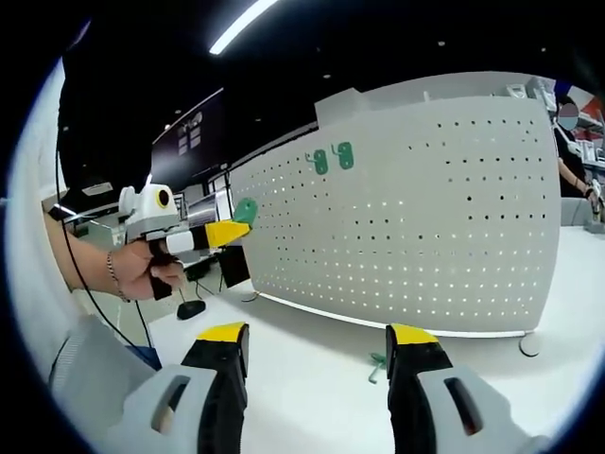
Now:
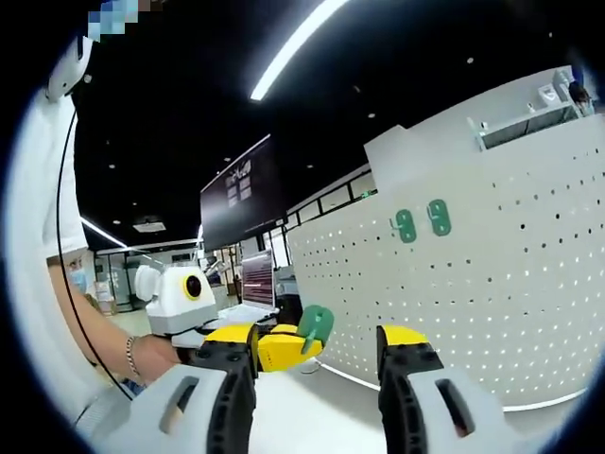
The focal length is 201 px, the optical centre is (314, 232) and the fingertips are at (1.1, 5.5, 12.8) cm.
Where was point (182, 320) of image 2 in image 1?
[155, 222]
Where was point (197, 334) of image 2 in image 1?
[163, 233]
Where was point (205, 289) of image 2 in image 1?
[168, 202]
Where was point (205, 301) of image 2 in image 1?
[171, 210]
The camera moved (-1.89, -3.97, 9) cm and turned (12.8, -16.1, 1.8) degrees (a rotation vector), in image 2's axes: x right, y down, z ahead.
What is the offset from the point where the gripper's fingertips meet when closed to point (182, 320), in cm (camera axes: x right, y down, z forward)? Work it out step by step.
In image 1: (155, 222)
Lens distortion: too large to triangulate
Estimated depth ≈ 14.8 cm
Right of the camera ≈ -12.6 cm
Down from the camera ≈ 8.4 cm
Offset = (right, down, depth) - fingertips = (-12.6, 8.4, 14.8) - (1.1, 5.5, 12.8) = (-13.7, 2.9, 2.0) cm
Between the fingers? no
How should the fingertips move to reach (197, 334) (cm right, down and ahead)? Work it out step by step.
In image 1: (163, 233)
Lens distortion: too large to triangulate
Estimated depth ≈ 14.9 cm
Right of the camera ≈ -11.2 cm
Down from the camera ≈ 9.8 cm
Offset = (right, down, depth) - fingertips = (-11.2, 9.8, 14.9) - (1.1, 5.5, 12.8) = (-12.3, 4.3, 2.1) cm
Between the fingers? no
